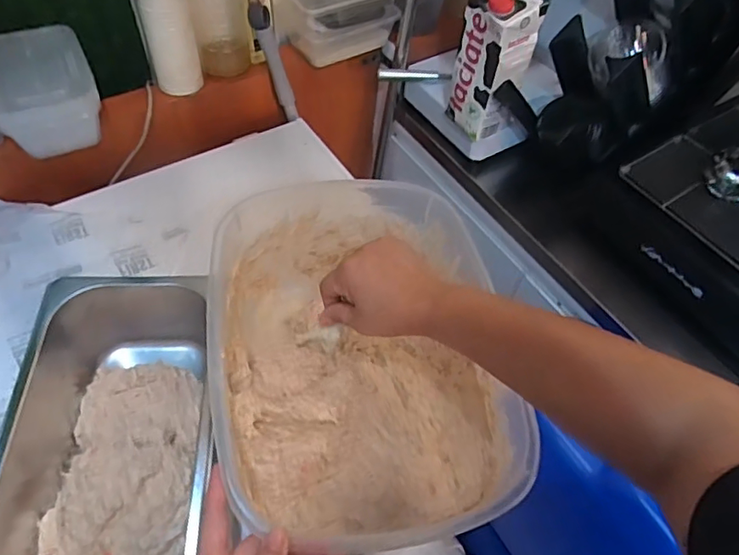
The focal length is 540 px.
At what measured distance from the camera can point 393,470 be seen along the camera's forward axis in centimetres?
48.5

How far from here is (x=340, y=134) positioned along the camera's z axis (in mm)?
993

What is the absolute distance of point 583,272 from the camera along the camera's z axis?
799mm

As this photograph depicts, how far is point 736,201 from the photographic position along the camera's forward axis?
729mm

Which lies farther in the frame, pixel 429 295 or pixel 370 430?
pixel 370 430

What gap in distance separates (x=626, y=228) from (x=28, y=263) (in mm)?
754

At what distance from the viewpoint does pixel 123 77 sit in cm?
84.5

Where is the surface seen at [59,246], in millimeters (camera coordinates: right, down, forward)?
(-380, -38, 666)

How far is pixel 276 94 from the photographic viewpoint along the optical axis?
847 millimetres

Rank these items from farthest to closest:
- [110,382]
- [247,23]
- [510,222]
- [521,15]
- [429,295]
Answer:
[510,222]
[247,23]
[521,15]
[110,382]
[429,295]

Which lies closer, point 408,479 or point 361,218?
point 408,479

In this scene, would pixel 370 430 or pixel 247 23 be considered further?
pixel 247 23

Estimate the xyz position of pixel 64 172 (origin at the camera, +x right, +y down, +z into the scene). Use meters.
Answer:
(-0.417, -0.145, 0.743)

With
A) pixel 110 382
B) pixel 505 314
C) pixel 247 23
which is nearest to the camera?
pixel 505 314

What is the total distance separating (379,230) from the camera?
0.63 metres

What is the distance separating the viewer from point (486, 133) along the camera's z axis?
0.80 meters

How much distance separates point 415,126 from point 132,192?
0.48 m

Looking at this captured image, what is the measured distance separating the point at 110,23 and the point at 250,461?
2.211ft

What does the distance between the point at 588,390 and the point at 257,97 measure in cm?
69.1

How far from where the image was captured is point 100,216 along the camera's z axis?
707mm

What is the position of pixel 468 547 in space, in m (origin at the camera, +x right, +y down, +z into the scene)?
(0.181, 0.493, 1.010)

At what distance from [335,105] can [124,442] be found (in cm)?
66.4

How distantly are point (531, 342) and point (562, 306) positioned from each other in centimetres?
49.0
